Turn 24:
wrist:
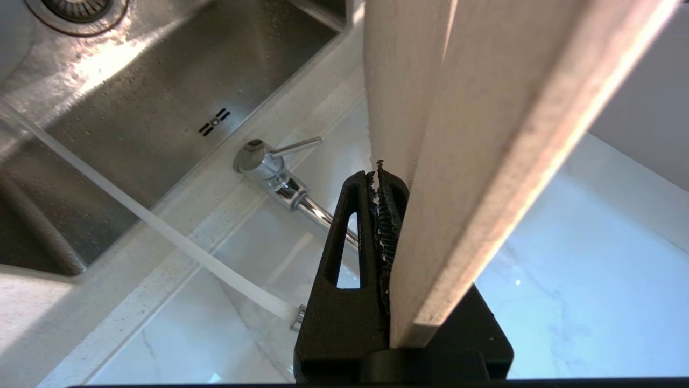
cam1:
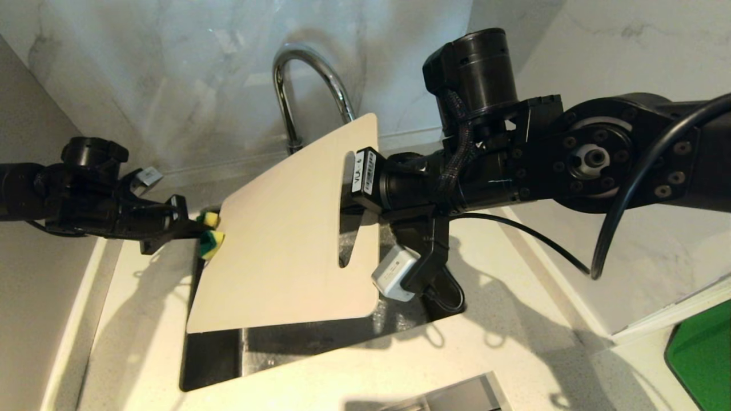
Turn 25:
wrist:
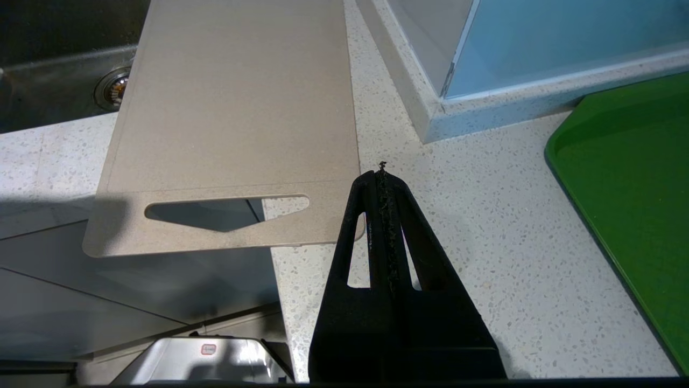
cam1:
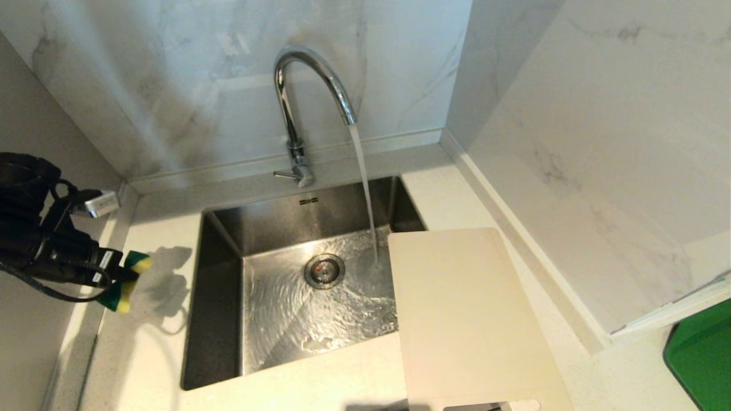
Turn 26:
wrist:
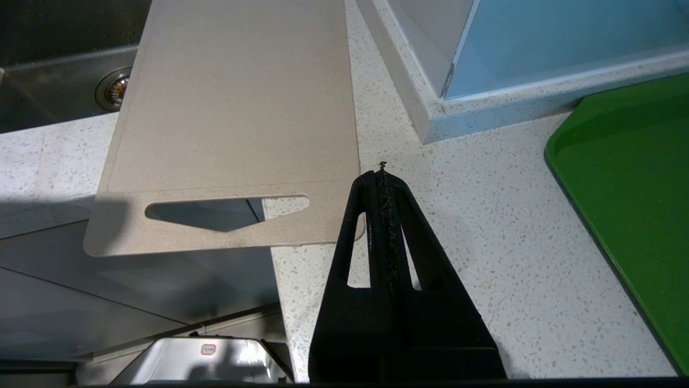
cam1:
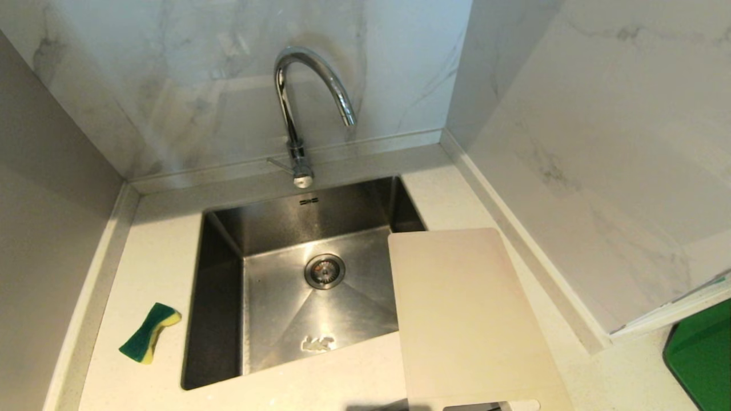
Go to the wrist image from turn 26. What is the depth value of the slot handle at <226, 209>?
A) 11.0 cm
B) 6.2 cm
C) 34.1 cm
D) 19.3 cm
C)
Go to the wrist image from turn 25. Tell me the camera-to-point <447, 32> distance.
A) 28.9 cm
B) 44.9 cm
A)
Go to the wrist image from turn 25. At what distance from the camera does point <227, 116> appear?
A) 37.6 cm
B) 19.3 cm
A)
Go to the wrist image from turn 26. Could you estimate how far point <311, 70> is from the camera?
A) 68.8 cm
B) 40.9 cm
B)
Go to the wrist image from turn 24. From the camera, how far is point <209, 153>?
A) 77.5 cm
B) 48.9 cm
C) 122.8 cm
B)
